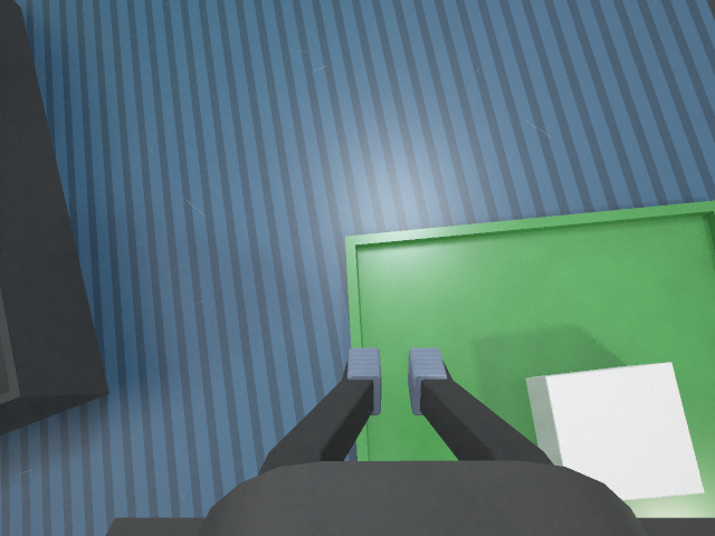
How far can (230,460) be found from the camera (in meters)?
0.305

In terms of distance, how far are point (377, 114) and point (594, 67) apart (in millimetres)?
138

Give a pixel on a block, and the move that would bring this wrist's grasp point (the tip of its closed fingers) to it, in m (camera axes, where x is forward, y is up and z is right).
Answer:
(618, 429), offset (0.064, -0.039, 0.102)

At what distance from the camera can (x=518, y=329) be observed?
0.295 m

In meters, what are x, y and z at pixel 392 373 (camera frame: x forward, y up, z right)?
(0.299, -0.060, 0.020)

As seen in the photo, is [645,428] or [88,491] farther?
[88,491]

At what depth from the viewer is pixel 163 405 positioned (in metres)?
0.318

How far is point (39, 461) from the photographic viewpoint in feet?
1.054

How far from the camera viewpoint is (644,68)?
12.61 inches

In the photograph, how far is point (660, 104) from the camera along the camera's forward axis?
31.4cm

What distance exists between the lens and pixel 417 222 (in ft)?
1.049

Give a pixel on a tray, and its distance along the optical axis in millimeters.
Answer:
(540,318), 294 millimeters

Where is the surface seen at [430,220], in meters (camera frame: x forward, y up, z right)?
(0.319, 0.029, 0.045)

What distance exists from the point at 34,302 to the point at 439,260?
0.230 metres

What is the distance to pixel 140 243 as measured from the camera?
0.343 m

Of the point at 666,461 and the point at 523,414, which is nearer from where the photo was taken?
the point at 666,461

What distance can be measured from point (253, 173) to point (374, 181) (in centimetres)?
8.1

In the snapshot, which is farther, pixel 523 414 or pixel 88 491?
pixel 88 491

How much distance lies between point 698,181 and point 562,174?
0.246 feet
